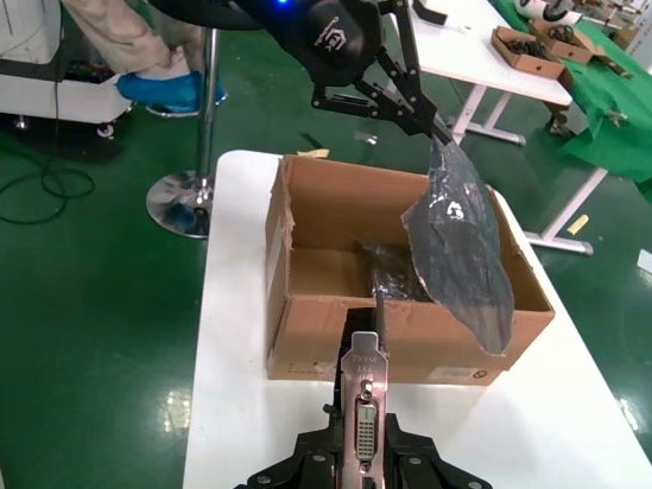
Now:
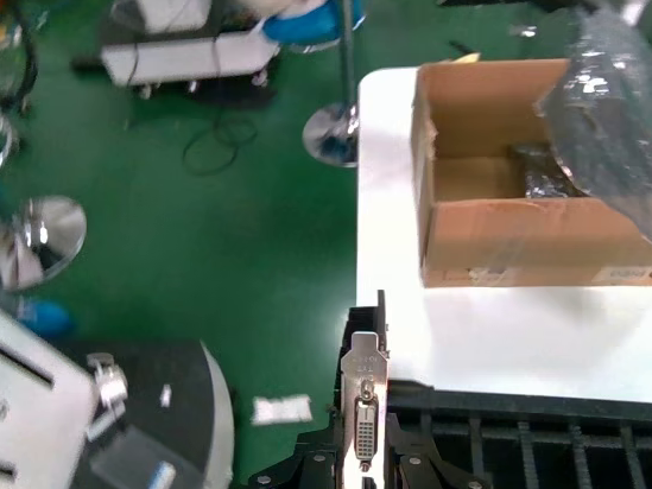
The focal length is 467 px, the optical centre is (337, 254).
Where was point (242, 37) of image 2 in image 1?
[92, 86]
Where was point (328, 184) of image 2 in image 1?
[169, 254]
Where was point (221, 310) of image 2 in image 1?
[14, 389]
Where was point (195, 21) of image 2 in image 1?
[37, 57]
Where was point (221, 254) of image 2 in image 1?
[26, 320]
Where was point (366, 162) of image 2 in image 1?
[217, 239]
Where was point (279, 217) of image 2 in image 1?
[107, 283]
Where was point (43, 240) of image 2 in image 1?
out of view
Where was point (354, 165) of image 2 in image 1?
[199, 237]
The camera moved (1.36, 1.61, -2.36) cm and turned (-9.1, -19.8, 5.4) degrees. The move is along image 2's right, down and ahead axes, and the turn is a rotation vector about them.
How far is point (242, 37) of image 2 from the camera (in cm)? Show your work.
Same point in image 1: (92, 86)
Lens distortion: small
With the camera's turn undone = (92, 86) rotated by (9.1, 19.8, -5.4) degrees = (247, 38)
Parallax in x = 247 - 242 = 5 px, too small to triangulate
Depth by eye ≈ 184.3 cm
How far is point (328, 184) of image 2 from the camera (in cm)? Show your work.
Same point in image 1: (169, 254)
Lens distortion: small
With the camera's turn undone = (169, 254) rotated by (9.1, 19.8, -5.4) degrees = (334, 189)
Parallax in x = 334 - 328 = 6 px, too small to triangulate
Depth by eye ≈ 168.9 cm
